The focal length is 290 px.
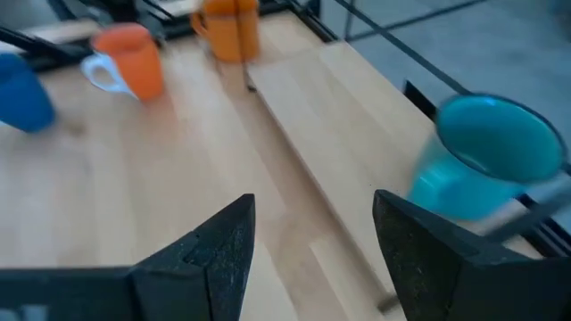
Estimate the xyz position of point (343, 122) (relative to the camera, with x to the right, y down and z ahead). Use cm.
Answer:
(8.5, -5.6, 41.9)

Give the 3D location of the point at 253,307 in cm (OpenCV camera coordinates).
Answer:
(-3.4, 15.9, 31.5)

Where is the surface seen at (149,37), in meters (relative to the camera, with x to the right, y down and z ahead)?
(-0.221, -0.202, 0.469)

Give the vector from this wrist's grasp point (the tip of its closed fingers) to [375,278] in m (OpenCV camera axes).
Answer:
(0.084, 0.104, 0.193)

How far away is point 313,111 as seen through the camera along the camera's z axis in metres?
0.434

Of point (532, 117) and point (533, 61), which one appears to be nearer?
point (532, 117)

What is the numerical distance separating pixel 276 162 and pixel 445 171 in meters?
0.230

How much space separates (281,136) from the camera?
462mm

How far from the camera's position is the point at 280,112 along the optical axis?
43.4cm

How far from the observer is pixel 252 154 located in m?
0.441

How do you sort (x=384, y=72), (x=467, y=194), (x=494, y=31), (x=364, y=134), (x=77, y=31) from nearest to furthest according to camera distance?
(x=467, y=194)
(x=364, y=134)
(x=77, y=31)
(x=384, y=72)
(x=494, y=31)

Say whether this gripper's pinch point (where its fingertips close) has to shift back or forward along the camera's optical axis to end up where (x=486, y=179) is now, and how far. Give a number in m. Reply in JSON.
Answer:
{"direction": "forward", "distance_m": 0.143}

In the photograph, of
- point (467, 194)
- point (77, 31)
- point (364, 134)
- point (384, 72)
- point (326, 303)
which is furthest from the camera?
point (384, 72)

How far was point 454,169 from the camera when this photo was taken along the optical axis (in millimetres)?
267

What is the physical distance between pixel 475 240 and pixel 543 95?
2279mm

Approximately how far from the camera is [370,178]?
36.0cm

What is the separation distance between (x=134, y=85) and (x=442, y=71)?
6.388 feet

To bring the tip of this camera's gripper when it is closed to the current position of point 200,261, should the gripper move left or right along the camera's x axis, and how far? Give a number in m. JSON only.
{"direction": "left", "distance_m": 0.028}

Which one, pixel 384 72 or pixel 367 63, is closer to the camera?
pixel 367 63

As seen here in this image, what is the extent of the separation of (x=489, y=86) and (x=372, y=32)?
0.888m

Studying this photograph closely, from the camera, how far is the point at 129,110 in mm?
506

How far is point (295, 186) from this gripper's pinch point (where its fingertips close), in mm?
297

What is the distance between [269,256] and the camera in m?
0.347

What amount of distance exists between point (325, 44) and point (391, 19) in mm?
2074

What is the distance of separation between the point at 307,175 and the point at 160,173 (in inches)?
8.46

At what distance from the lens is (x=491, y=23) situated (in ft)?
7.314

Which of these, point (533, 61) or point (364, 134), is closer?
point (364, 134)
